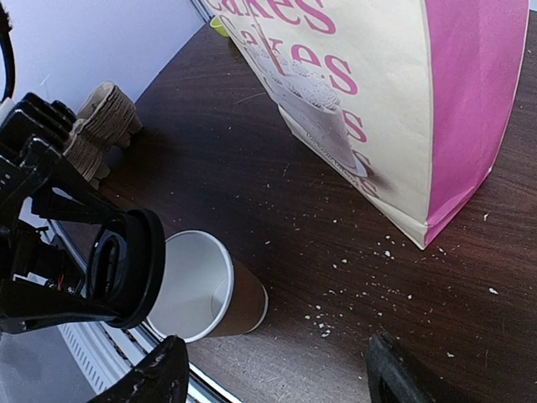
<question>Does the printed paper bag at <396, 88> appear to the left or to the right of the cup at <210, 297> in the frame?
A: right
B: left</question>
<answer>A</answer>
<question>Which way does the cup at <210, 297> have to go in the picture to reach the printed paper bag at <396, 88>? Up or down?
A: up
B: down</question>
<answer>A</answer>
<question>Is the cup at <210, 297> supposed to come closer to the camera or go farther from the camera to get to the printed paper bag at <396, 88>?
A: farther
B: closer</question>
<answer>B</answer>
